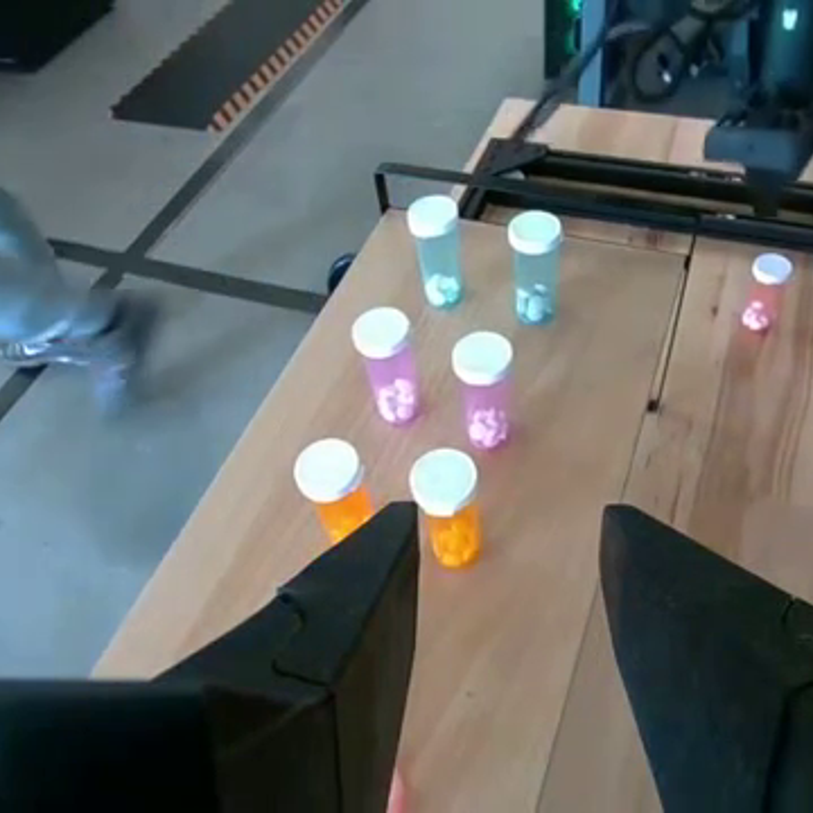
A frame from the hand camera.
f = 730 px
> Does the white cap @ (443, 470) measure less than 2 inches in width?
yes
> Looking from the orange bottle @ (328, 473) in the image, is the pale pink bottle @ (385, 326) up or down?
up
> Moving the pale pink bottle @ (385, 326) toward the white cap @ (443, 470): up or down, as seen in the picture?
down
